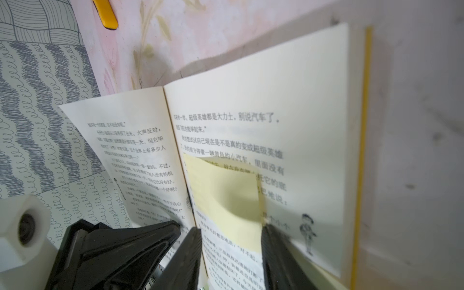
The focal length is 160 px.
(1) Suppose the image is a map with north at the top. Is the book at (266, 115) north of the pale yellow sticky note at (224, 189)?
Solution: yes
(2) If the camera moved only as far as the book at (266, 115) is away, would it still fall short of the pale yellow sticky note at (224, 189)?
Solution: yes
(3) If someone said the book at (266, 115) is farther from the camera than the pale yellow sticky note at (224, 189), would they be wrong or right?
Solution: wrong
